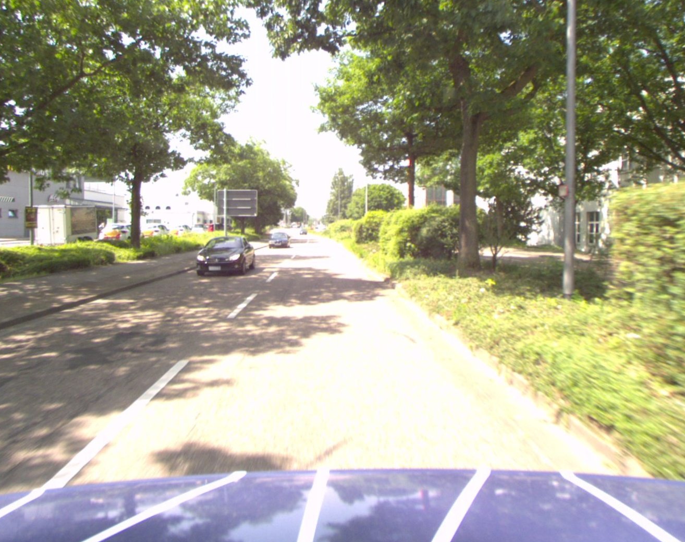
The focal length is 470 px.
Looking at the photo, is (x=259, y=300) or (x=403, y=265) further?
(x=403, y=265)

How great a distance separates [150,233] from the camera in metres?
35.0

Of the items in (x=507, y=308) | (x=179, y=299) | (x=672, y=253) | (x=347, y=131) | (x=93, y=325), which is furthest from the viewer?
(x=347, y=131)

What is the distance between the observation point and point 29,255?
16263mm

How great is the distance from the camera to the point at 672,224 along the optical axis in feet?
10.5

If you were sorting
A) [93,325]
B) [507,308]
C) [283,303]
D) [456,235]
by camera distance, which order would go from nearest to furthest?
[507,308] < [93,325] < [283,303] < [456,235]

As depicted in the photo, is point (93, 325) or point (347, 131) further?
point (347, 131)

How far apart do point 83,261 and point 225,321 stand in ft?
33.5

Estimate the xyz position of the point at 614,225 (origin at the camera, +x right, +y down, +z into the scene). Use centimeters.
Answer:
(219, -38, 391)

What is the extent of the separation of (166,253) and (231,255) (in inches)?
409

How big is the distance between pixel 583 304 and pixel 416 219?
6.99 meters

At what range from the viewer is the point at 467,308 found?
26.3ft

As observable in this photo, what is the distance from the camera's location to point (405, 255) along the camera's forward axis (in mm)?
15390

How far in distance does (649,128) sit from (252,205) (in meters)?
30.3

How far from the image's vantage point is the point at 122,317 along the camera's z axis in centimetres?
941

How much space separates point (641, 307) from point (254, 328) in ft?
19.2

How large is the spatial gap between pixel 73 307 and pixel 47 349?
133 inches

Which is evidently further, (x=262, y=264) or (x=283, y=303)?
(x=262, y=264)

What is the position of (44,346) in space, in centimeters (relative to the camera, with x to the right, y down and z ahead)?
(-456, 113, 713)

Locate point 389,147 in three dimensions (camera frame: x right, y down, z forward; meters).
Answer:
(2.51, -6.87, 25.96)

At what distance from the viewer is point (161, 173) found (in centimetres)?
2566

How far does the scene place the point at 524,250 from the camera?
118ft

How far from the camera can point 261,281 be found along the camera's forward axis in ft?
50.9
